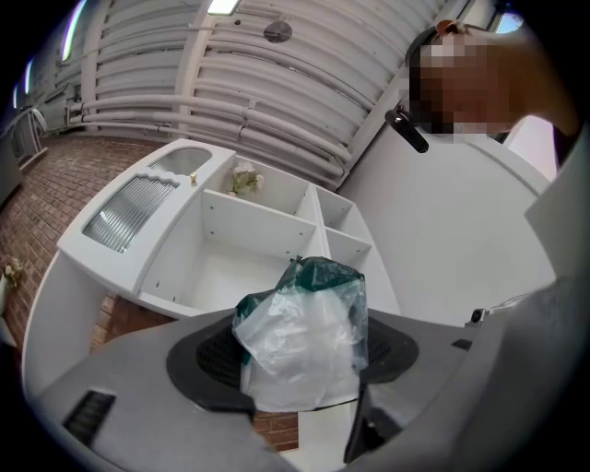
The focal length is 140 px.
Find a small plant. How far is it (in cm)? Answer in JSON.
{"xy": [246, 181], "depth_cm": 54.5}
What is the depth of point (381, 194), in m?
1.006
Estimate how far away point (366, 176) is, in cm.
121.7
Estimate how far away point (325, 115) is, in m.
1.183
